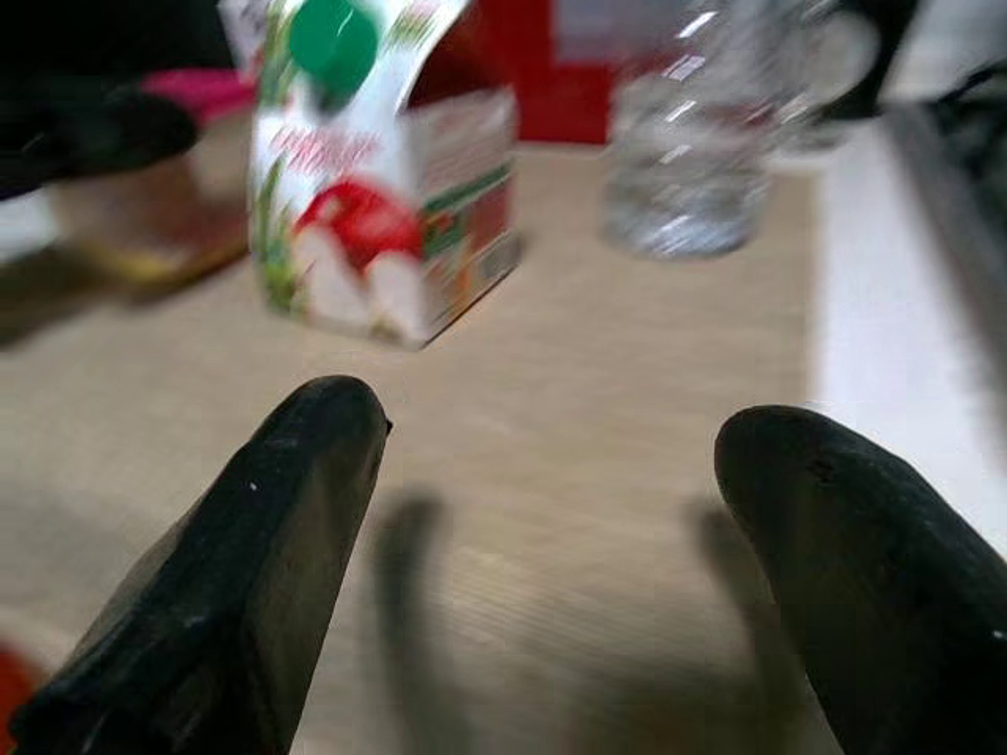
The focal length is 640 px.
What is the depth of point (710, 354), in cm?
19.6
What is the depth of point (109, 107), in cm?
19.9
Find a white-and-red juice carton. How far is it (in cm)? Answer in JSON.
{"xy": [386, 126], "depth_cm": 17.5}
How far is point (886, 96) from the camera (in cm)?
47.7
